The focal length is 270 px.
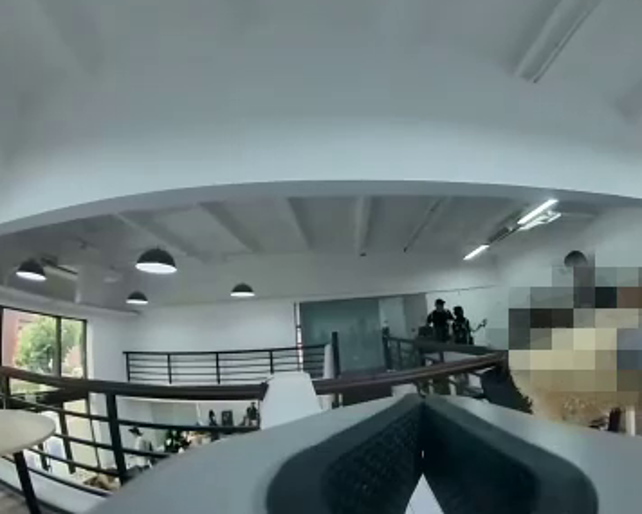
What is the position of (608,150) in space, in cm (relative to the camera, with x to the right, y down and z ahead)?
(278.1, -116.5, 164.4)

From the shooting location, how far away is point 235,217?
5.67 m

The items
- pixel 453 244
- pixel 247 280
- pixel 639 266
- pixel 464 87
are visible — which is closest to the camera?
pixel 464 87

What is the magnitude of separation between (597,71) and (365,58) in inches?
97.71

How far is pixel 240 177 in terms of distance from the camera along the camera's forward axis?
1.77m

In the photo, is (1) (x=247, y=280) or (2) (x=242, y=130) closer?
(2) (x=242, y=130)

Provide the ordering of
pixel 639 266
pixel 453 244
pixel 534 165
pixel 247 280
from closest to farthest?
1. pixel 534 165
2. pixel 639 266
3. pixel 453 244
4. pixel 247 280

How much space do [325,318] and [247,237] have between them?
289.8cm

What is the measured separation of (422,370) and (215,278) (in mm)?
6918

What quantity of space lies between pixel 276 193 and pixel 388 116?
95.7 centimetres

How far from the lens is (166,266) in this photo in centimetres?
352.5

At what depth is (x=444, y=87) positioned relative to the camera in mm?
1869

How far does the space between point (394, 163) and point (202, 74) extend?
1750mm

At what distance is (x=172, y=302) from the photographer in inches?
292.13

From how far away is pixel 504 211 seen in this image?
15.524 ft

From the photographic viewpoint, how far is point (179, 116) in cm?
198.9

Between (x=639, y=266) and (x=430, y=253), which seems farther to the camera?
(x=430, y=253)

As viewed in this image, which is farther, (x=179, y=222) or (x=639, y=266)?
(x=179, y=222)

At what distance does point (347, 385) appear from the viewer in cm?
142.4

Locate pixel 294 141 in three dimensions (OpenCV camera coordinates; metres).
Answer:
(-0.199, -0.758, 1.811)

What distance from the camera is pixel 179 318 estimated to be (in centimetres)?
735.2

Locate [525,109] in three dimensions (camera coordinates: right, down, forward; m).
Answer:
(1.710, -1.382, 1.792)

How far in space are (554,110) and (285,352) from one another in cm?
748.8
